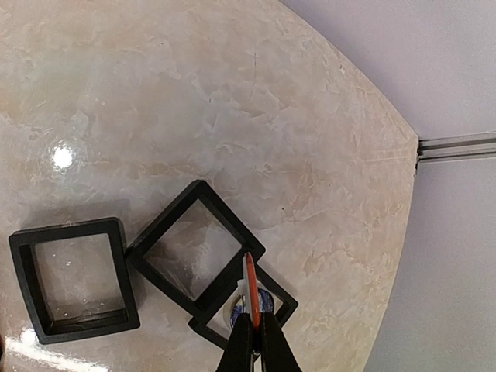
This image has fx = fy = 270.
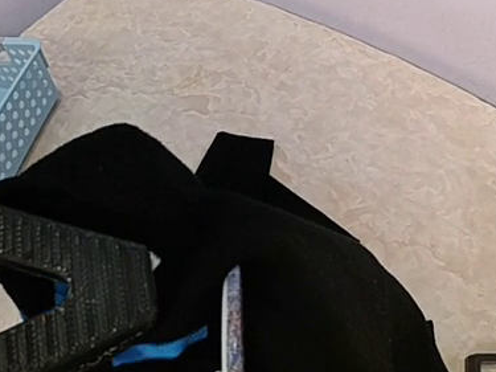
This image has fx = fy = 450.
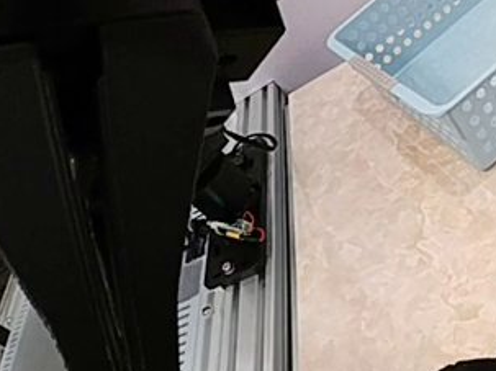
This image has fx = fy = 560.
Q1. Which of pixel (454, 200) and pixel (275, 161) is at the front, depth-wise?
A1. Pixel (454, 200)

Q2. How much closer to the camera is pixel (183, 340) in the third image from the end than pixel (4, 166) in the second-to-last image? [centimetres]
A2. 26.3 centimetres

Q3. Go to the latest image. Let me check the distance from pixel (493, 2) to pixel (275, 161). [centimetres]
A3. 30.3 centimetres

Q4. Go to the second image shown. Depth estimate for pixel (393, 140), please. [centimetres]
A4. 45.1 centimetres

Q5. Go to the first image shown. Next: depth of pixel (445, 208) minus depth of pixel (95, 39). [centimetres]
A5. 20.1 centimetres

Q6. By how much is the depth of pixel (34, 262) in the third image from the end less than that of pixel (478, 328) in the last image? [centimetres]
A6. 22.2 centimetres

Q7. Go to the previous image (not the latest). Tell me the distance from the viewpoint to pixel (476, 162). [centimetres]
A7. 43.1 centimetres

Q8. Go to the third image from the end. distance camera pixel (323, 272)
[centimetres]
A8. 24.2 centimetres

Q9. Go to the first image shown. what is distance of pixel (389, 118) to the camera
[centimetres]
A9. 31.5 centimetres

